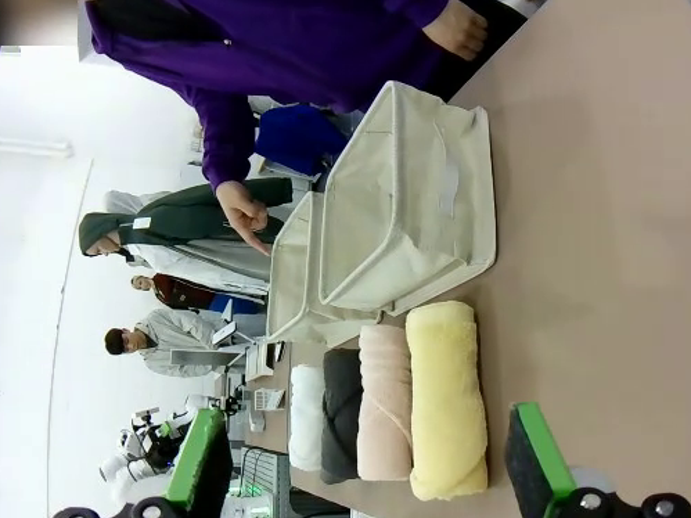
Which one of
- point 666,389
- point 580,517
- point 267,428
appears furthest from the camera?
point 267,428

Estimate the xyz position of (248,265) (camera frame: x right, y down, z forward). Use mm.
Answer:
(-445, 26, 2262)

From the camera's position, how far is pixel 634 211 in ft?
1.200

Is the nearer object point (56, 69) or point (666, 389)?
point (666, 389)

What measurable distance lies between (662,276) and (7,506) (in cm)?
519.1

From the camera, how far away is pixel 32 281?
14.808 feet

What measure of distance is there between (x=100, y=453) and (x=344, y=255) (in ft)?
14.485

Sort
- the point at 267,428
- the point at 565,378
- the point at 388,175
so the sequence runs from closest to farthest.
the point at 565,378
the point at 388,175
the point at 267,428

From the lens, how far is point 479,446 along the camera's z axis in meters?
0.477

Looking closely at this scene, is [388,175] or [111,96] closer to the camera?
[388,175]

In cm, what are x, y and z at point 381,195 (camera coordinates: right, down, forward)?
(5.7, -10.2, 80.1)

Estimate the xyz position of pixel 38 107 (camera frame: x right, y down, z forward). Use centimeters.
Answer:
(-333.7, -167.6, 453.7)

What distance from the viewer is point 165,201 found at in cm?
210.4

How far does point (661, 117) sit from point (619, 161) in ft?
0.188

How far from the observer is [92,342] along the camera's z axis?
4.507m

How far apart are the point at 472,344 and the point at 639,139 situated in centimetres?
28.0

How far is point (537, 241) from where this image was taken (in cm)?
48.0

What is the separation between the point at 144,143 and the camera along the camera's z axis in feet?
17.567

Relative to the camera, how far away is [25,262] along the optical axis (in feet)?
14.961

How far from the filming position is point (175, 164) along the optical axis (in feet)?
18.697

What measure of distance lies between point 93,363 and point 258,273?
313.7 cm

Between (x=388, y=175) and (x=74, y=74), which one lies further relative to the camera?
(x=74, y=74)

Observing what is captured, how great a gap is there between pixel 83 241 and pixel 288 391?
46.53 inches
